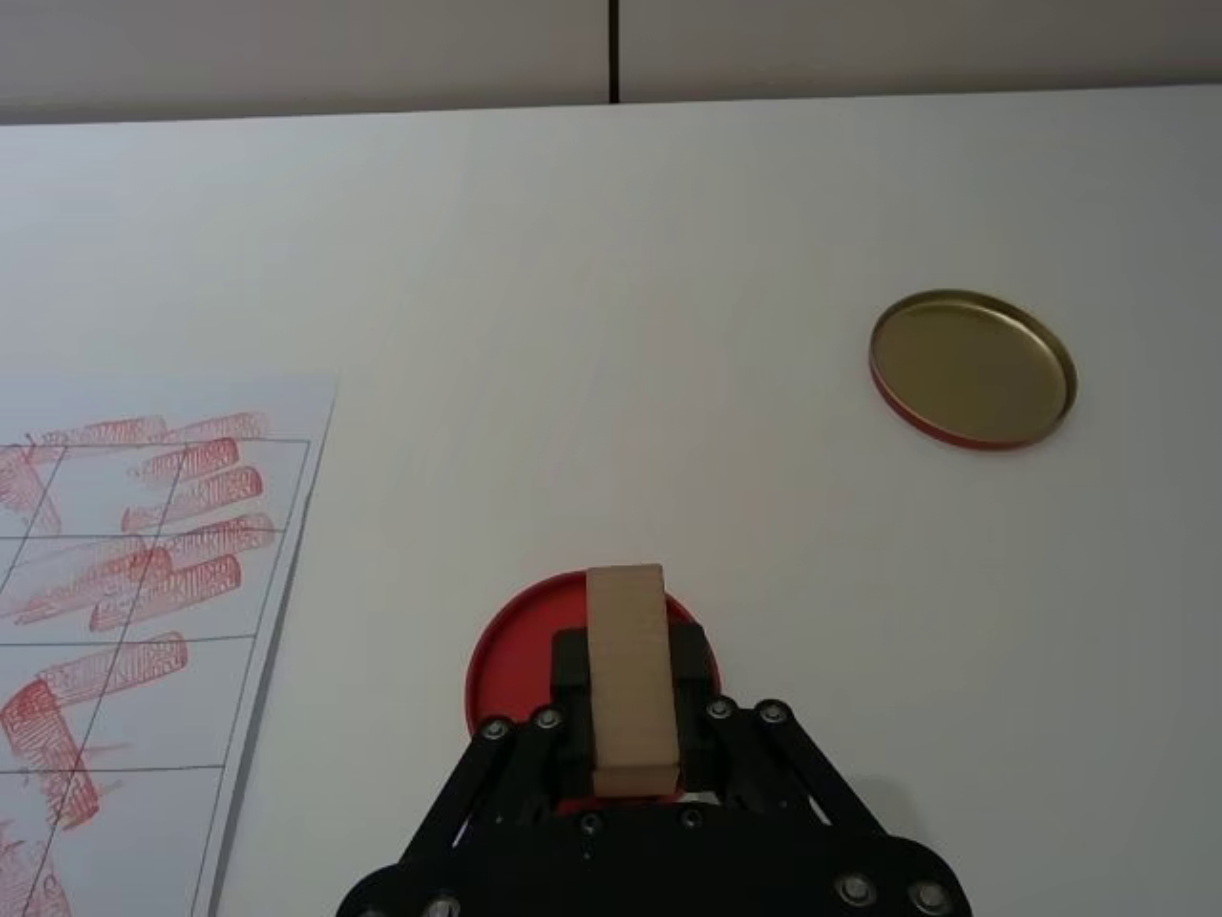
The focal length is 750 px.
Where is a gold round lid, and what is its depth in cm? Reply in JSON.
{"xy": [972, 369], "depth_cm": 31.0}
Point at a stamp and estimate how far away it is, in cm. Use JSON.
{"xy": [629, 673], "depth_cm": 17.4}
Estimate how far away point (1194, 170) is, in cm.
37.9
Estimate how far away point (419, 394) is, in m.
0.30
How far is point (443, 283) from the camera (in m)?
0.33
